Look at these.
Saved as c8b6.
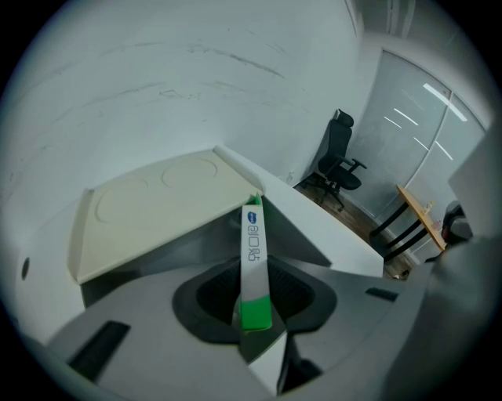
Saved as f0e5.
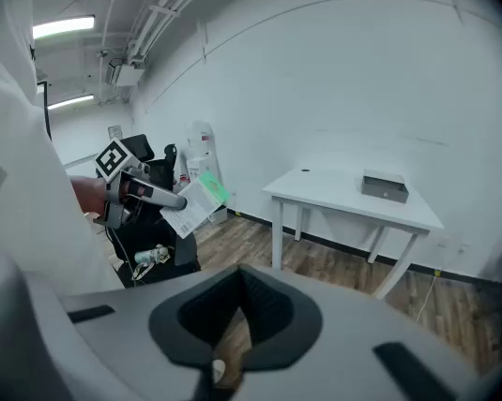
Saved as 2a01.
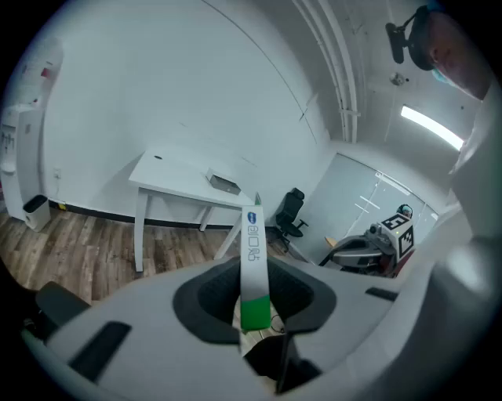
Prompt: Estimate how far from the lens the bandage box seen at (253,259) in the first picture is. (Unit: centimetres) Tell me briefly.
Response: Roughly 9.8 cm from the viewpoint.

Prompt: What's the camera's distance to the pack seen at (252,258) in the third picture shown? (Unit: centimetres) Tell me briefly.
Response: 10.0 cm, roughly.

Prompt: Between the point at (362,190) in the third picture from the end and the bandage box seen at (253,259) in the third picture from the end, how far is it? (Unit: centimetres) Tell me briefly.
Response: My estimate is 226.7 cm.

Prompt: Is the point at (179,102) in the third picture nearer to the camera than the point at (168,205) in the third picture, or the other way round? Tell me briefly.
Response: The point at (179,102) in the third picture is closest.

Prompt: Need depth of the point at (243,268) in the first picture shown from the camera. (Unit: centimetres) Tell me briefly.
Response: The point at (243,268) in the first picture shown sits about 9.3 cm away.

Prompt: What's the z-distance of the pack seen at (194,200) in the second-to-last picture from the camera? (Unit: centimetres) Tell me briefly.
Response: It's 25.2 cm away.

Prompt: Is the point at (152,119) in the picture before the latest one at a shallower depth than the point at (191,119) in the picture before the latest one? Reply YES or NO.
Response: NO

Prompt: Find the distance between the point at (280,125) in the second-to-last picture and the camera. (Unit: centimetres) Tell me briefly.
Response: I'd say 106.6 cm.

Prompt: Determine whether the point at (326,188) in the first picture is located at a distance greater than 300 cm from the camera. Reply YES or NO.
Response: NO

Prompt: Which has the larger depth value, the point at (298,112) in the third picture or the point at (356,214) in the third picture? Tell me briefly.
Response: The point at (356,214) in the third picture, it's more distant.

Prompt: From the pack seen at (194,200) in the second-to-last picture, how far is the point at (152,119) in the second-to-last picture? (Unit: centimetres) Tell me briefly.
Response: Looks like 314.0 cm.

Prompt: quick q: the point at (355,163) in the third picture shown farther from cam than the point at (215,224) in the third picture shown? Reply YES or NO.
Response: YES

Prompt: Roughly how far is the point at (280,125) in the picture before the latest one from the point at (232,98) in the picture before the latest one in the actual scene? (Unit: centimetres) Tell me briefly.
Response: approx 57.2 cm

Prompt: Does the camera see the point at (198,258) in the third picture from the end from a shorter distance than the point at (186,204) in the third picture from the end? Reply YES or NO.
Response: NO

